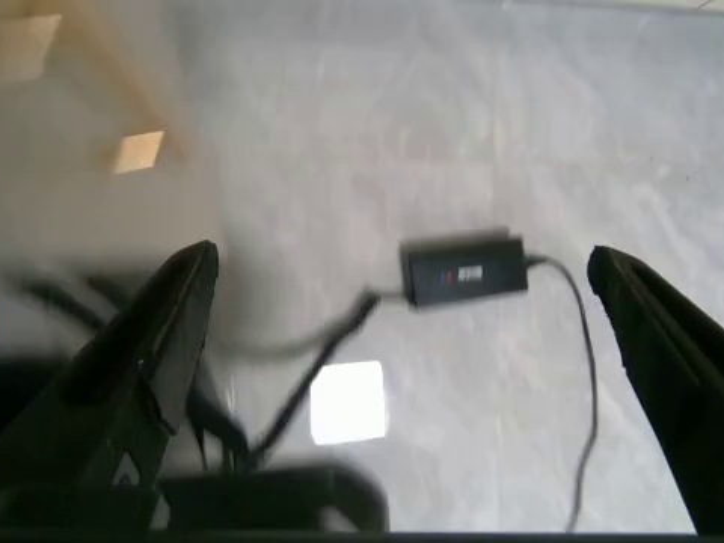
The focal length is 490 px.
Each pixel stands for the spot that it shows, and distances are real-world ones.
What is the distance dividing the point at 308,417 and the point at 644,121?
814 millimetres

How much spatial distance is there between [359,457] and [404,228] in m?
0.405

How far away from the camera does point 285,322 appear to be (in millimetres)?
820

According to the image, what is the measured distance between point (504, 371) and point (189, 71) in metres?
0.729

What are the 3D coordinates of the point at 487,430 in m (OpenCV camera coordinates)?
(0.229, 0.290, 0.895)

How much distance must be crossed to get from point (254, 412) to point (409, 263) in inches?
14.06

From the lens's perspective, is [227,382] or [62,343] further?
[227,382]

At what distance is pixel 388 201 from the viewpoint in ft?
2.749

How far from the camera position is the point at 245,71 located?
77.9cm

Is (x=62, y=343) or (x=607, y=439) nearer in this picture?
(x=62, y=343)

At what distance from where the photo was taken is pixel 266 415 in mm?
826

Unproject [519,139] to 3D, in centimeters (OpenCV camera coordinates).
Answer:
(27.9, -23.4, 86.8)

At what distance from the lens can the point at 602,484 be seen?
3.130 feet

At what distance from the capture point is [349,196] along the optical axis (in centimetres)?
82.6

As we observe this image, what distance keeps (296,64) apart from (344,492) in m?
0.665

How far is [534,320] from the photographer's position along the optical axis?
893 millimetres

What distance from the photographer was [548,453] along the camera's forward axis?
920mm

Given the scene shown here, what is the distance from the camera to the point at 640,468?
3.177 feet

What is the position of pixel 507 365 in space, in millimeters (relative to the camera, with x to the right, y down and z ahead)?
(264, 171, 890)

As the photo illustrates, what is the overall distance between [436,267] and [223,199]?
359 mm
